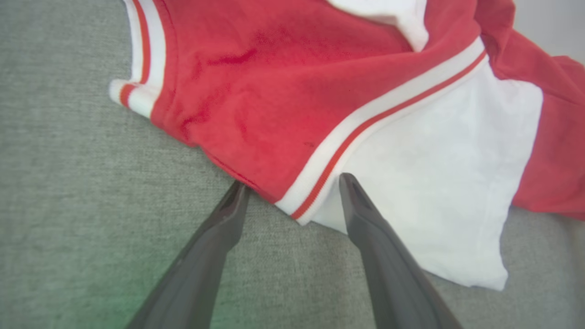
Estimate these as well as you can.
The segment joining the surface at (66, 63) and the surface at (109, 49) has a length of 1.8 cm.
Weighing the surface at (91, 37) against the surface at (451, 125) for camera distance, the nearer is the surface at (91, 37).
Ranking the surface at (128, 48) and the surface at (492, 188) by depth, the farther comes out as the surface at (492, 188).
